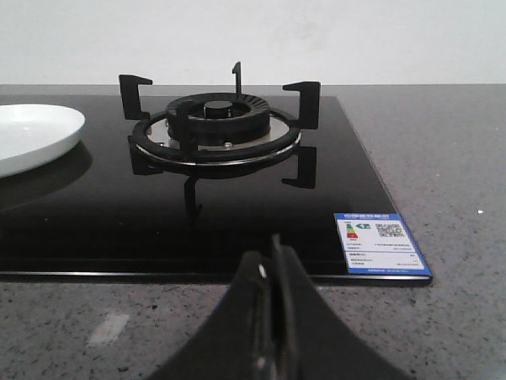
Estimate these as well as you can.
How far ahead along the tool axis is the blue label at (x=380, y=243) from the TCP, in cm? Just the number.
13
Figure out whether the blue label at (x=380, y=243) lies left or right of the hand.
right
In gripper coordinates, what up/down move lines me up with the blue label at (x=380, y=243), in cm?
down 7
